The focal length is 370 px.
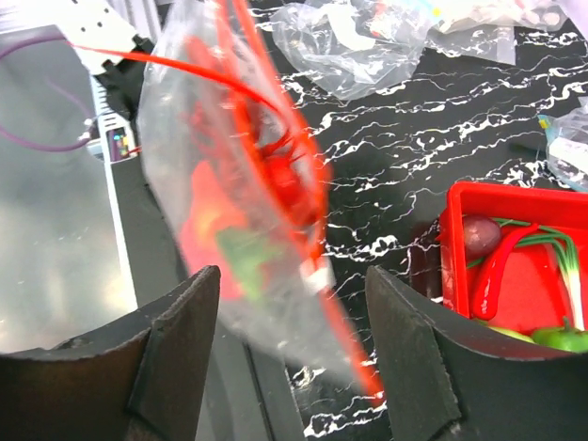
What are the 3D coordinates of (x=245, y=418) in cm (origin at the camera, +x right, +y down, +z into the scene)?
(-5.9, 23.8, 43.5)

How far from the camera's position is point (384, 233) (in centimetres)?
52.6

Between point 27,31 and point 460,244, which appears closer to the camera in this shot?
point 460,244

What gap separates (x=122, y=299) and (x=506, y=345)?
0.495 m

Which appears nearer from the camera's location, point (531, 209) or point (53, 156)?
point (531, 209)

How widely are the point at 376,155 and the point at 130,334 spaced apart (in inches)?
20.97

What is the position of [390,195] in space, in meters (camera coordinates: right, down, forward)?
(0.144, -0.038, 0.549)

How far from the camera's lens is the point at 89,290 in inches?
18.97

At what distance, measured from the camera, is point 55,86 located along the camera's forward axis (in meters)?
0.593

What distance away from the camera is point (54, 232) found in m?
0.507

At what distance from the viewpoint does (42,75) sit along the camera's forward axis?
59.9cm

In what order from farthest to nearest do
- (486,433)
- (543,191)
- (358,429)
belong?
1. (543,191)
2. (358,429)
3. (486,433)

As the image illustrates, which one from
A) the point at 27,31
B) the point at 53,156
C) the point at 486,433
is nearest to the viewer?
the point at 486,433

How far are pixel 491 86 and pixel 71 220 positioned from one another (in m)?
0.701

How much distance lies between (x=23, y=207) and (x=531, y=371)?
2.063 feet

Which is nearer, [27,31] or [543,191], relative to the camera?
[543,191]

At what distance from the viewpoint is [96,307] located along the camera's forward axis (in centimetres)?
47.5

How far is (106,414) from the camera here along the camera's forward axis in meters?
0.061

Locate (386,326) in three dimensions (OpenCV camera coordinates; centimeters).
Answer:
(2.9, 3.3, 11.5)

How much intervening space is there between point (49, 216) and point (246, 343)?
1.084ft

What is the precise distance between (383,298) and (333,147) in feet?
1.565

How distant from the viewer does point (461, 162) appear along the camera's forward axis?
574 millimetres

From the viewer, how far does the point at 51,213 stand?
20.35 inches
